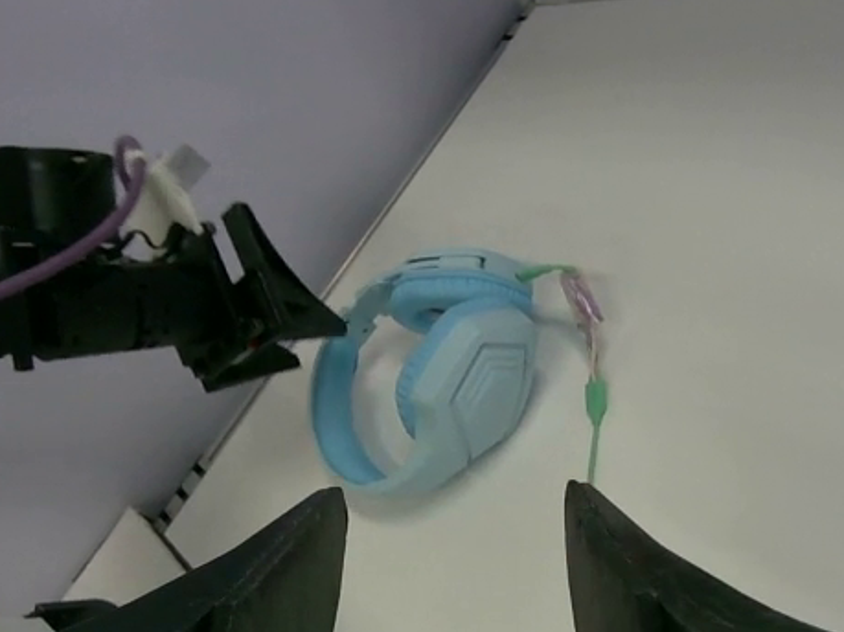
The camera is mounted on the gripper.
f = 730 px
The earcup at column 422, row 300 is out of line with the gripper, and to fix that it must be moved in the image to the right.
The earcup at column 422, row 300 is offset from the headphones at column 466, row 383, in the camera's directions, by 3.5 cm to the left, 6.5 cm up and 7.5 cm forward.
